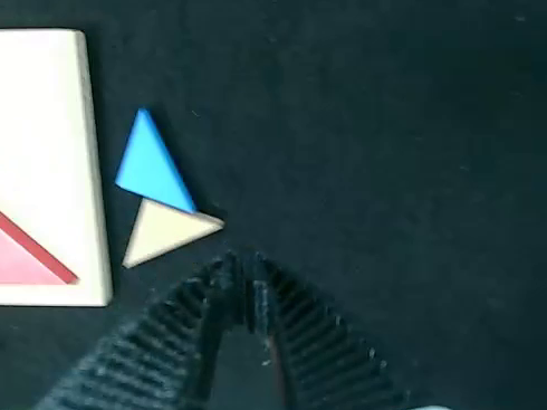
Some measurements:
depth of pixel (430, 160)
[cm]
22.2
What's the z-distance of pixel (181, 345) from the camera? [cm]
9.8
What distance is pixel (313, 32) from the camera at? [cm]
20.7
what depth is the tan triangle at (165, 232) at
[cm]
22.5
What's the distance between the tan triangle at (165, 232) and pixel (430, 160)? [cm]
12.1
